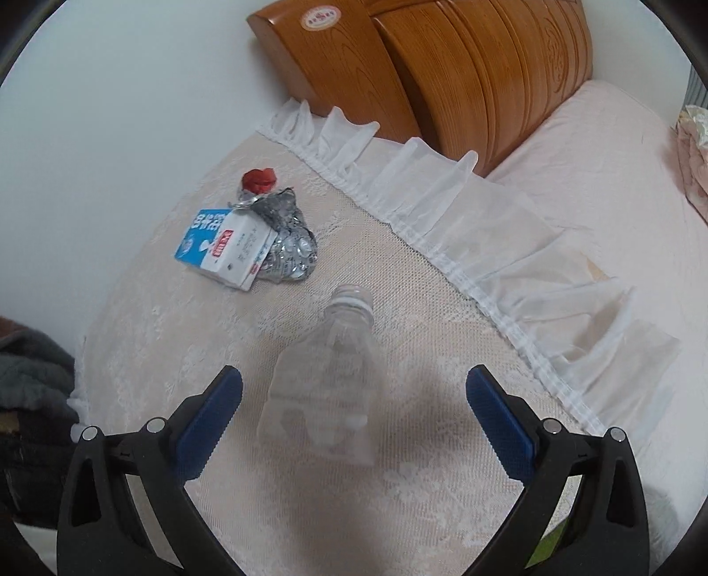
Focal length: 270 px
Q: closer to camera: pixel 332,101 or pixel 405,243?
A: pixel 405,243
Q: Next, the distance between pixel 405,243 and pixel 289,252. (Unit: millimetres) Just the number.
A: 99
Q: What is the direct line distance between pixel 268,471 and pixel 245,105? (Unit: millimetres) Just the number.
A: 476
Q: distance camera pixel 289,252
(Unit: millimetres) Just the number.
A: 230
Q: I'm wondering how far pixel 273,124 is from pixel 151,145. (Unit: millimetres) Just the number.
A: 197
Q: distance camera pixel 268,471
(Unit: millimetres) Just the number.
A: 170
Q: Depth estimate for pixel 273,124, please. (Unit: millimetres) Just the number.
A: 355
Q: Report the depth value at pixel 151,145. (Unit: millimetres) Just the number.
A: 282
